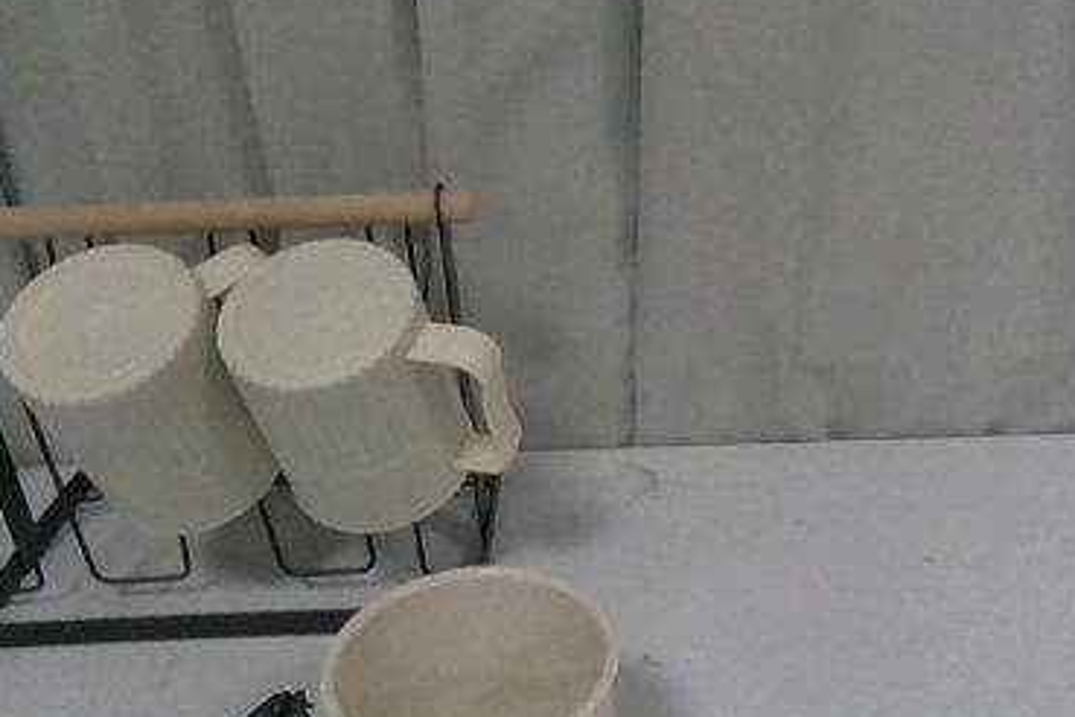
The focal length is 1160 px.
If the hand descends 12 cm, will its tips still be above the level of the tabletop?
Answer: yes
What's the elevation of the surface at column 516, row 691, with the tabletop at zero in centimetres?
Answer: 3.1 cm
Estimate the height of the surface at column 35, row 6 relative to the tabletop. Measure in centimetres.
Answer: 24.4 cm
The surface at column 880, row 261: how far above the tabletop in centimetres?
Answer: 11.5 cm
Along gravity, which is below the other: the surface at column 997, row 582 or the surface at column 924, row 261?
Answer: the surface at column 997, row 582
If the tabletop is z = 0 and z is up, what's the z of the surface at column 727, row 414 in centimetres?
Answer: 2.2 cm
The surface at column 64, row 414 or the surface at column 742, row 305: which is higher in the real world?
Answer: the surface at column 64, row 414
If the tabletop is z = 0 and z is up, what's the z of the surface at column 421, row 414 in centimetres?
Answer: 11.6 cm
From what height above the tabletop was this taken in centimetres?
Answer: 33.2 cm
